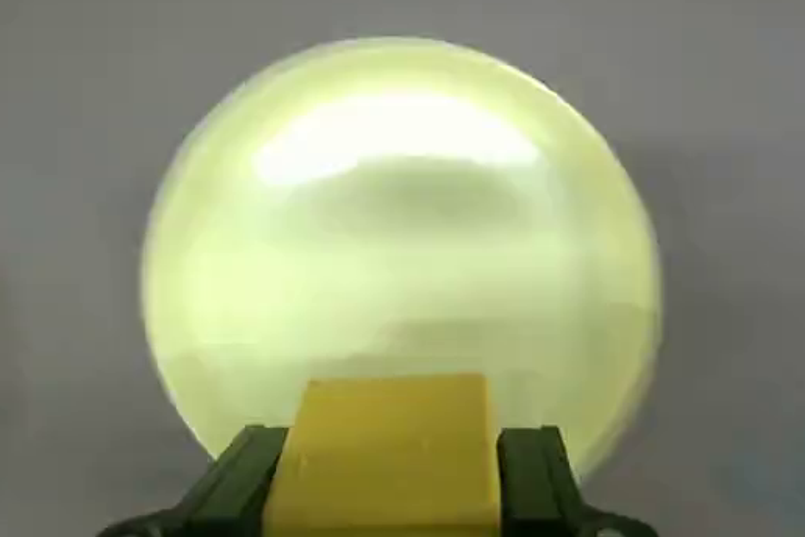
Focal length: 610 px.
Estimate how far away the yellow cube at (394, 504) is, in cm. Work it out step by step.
Actual size ≈ 4.4 cm
Endpoints: (265, 511), (499, 499)
Size in pixels = √((499 − 265)² + (511 − 499)²) = 234 px
Distance from the camera = focal length × actual size ÷ size in pixels = 610 × 4.4 ÷ 234 = 11.5 cm
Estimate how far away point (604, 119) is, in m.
0.23
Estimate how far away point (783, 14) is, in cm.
22.5
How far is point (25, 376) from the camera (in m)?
0.24
